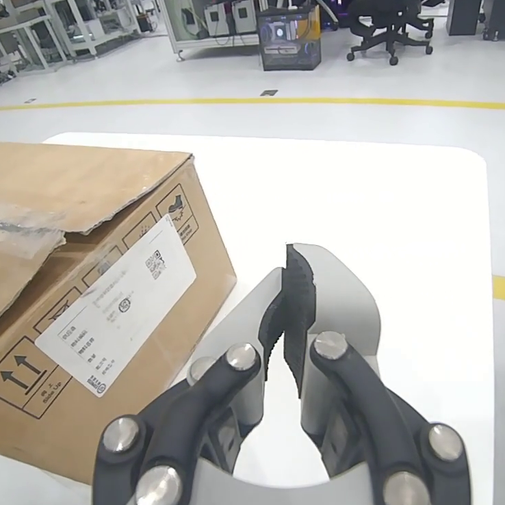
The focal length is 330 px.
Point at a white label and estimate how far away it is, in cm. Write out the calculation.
Location: (119, 311)
Opposite edges: (66, 371), (182, 244)
Span in pixels = √((182 - 66)² + (371 - 244)²) = 172 px
Actual span ≈ 12.7 cm
Distance = focal length × actual span / span in pixels = 330 × 12.7 / 172 = 24.4 cm
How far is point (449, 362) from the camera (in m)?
0.29
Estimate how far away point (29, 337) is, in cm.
18.7
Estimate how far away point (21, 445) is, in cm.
19.3
